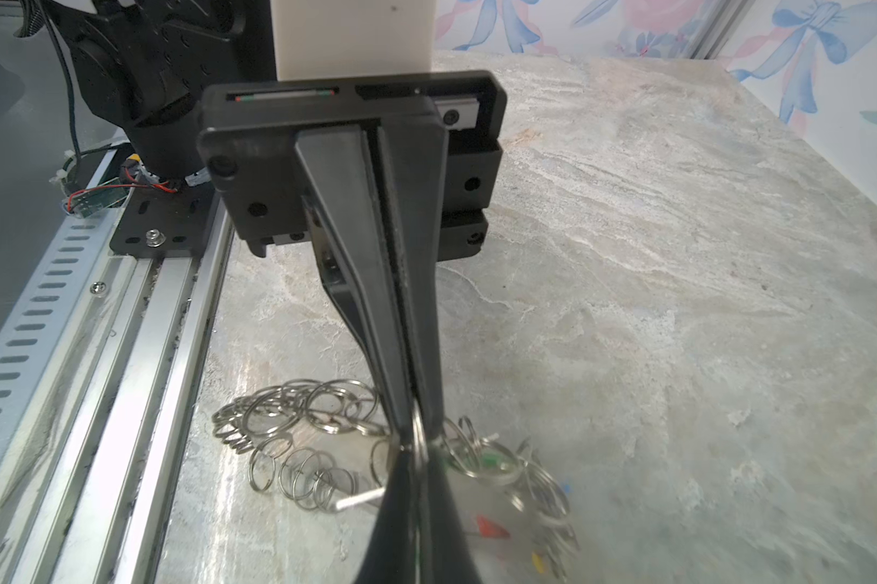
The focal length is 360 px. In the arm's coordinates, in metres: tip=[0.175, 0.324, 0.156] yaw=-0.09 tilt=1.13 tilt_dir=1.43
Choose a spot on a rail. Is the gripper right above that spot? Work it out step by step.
Rail: at (167, 332)
Going straight down, the gripper lands at: (385, 521)
Gap right in the image ≈ -0.162 m
Gap up in the image ≈ 0.109 m
Image right, in the arm's axes = (cos(yaw), sin(yaw)) = (cos(-0.09), sin(-0.09)) = (0.996, -0.090)
Image up, in the arm's axes = (-sin(yaw), cos(yaw)) = (0.090, 0.996)
Move = gap right × image right + gap up × image up = -0.162 × (0.996, -0.090) + 0.109 × (0.090, 0.996) = (-0.152, 0.123) m
Target = tip + move = (0.175, 0.324) + (-0.152, 0.123) = (0.023, 0.447) m
Distance to move = √((-0.152)² + 0.123²) = 0.196 m
Lined up (within 0.02 m)? 0.196 ≥ 0.02, so no
